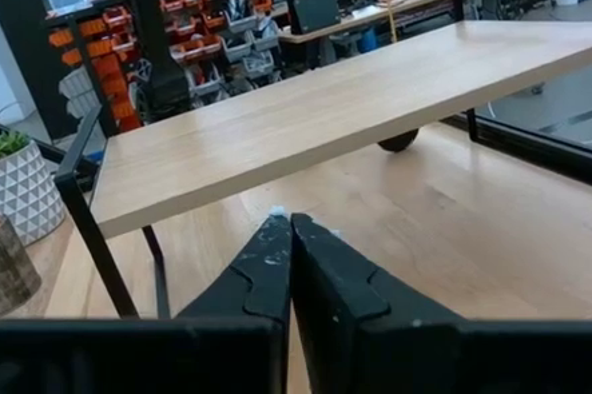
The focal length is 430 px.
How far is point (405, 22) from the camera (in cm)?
264.6
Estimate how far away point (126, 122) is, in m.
2.577
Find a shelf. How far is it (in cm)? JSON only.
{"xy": [376, 87], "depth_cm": 33.8}
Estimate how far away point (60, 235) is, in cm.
61.3
